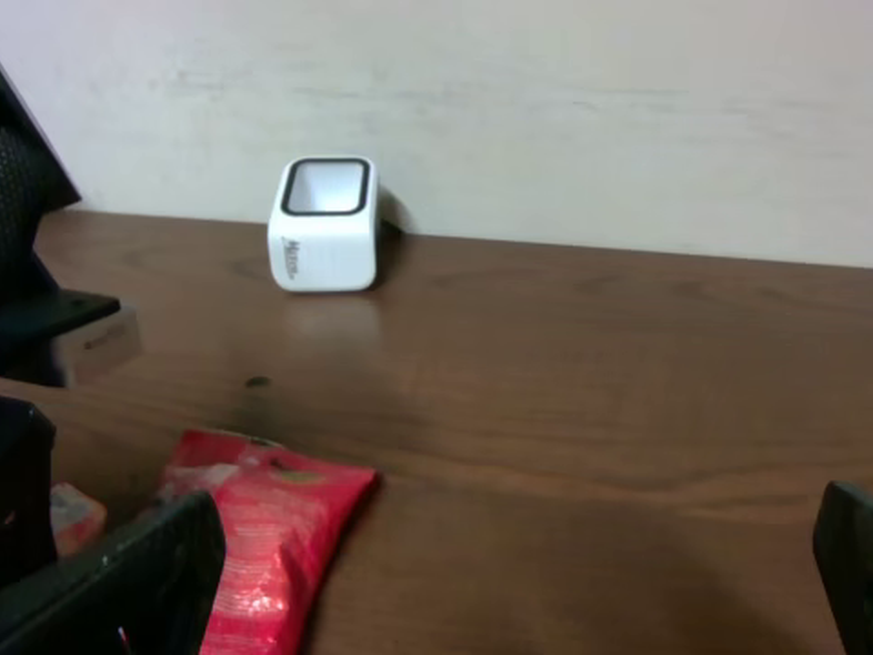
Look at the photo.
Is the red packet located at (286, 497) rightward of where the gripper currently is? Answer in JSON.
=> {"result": false}
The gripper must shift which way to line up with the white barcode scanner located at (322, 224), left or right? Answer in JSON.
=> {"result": "left"}
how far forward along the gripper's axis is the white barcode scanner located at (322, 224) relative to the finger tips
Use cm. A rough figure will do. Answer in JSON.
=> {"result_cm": 40}
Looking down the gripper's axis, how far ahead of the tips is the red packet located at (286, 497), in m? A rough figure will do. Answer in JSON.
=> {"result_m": 0.14}
